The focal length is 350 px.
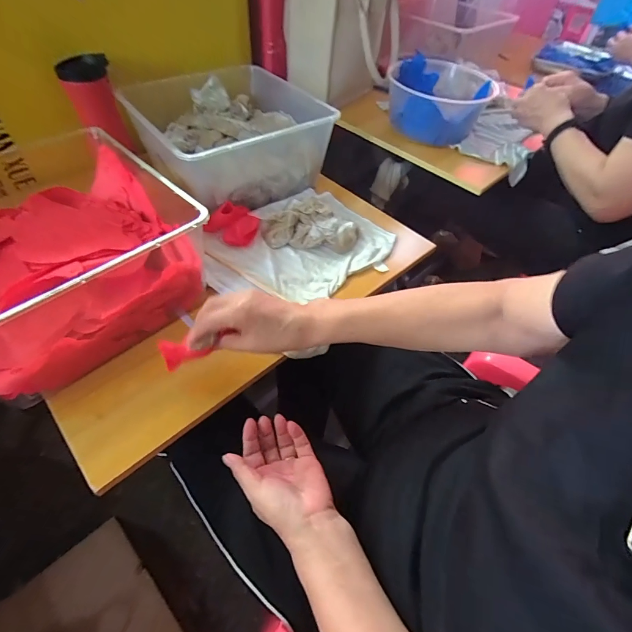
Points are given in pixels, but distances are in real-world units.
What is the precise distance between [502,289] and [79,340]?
0.461 meters

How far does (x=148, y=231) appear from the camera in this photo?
490mm

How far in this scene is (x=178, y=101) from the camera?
0.697 metres

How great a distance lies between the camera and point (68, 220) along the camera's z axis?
1.577 feet

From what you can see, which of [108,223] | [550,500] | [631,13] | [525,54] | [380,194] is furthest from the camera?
[631,13]

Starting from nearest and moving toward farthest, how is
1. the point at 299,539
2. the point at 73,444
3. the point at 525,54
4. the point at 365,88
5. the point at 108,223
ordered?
1. the point at 299,539
2. the point at 73,444
3. the point at 108,223
4. the point at 365,88
5. the point at 525,54

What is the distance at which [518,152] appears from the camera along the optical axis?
2.465 ft

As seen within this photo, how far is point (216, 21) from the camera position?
76.2 cm

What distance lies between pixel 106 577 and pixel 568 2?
269.8 centimetres

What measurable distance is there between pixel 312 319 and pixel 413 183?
792 millimetres

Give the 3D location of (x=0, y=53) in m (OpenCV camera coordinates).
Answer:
(-0.510, -0.425, 0.567)

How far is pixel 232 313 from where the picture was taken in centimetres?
36.1

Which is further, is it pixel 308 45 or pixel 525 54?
pixel 525 54

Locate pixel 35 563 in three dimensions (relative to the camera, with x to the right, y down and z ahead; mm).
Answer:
(-554, 490, 692)

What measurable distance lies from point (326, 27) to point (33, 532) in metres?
1.282

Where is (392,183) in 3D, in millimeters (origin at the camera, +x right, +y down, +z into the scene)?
(220, -383, 1014)

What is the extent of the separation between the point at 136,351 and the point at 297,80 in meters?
0.815

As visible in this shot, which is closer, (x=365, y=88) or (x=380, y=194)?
(x=365, y=88)

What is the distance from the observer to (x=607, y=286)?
253 millimetres

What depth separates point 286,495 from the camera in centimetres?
34.2

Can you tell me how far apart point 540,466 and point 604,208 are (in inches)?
24.17

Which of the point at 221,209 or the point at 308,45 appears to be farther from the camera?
the point at 308,45

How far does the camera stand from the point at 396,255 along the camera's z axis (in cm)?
60.1
